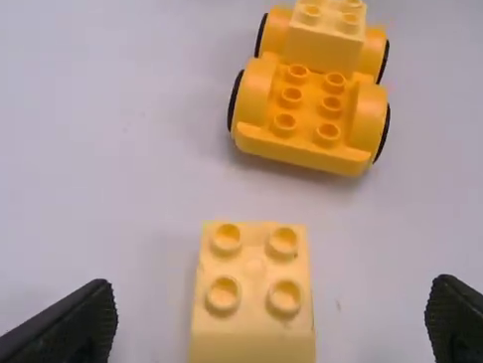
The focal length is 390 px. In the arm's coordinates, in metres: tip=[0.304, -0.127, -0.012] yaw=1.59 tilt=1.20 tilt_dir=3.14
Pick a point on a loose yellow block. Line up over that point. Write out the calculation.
Loose yellow block: pixel (250, 316)
Where the gripper would land: (270, 314)
Offset right in the picture ≈ -0.005 m
Offset up in the picture ≈ 0.000 m
Picture right, in the arm's axes = (cos(yaw), sin(yaw)) = (cos(1.59), sin(1.59)) = (-0.019, 1.000)
Picture up, in the arm's axes = (-sin(yaw), cos(yaw)) = (-1.000, -0.019)
Move = offset right · picture right + offset up · picture up = -0.005 · (-0.019, 1.000) + 0.000 · (-1.000, -0.019) = (0.000, -0.005) m
New position = tip + move = (0.304, -0.127) + (0.000, -0.005) = (0.304, -0.132) m
Distance to move = √(0.000² + (-0.005)²) = 0.005 m
Lined up before the move (within 0.02 m)? 0.005 < 0.02, so yes
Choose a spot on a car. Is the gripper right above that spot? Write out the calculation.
Car: pixel (307, 121)
Where the gripper would land: (270, 314)
Offset right in the picture ≈ 0.014 m
Offset up in the picture ≈ 0.075 m
Picture right, in the arm's axes = (cos(yaw), sin(yaw)) = (cos(1.59), sin(1.59)) = (-0.019, 1.000)
Picture up, in the arm's axes = (-sin(yaw), cos(yaw)) = (-1.000, -0.019)
Move = offset right · picture right + offset up · picture up = 0.014 · (-0.019, 1.000) + 0.075 · (-1.000, -0.019) = (-0.075, 0.013) m
New position = tip + move = (0.304, -0.127) + (-0.075, 0.013) = (0.229, -0.114) m
Distance to move = √((-0.075)² + 0.013²) = 0.076 m
Lined up (within 0.02 m)? 0.076 ≥ 0.02, so no
